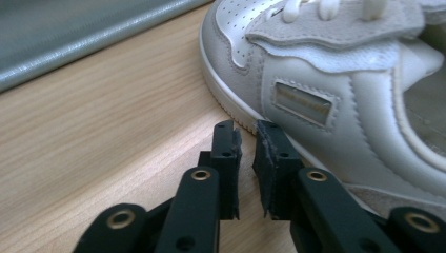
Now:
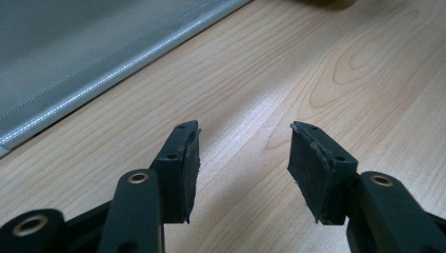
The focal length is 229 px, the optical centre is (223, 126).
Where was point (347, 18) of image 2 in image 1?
hidden
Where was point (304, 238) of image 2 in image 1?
out of view
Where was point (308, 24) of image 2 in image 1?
hidden
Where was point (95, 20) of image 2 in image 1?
out of view
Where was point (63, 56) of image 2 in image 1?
[17, 29]
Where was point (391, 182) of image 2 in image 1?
on the gripper
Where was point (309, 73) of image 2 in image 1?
hidden
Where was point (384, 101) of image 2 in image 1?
hidden
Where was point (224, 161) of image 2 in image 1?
[149, 174]
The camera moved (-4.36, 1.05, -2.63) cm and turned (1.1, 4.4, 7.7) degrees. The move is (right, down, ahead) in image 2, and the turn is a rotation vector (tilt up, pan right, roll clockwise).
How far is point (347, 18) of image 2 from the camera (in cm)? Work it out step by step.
Same point in image 1: hidden, so can't triangulate
Estimated depth ≈ 20.7 cm
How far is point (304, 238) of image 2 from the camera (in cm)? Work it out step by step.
Same point in image 1: out of view, so can't triangulate
Estimated depth ≈ 11.8 cm
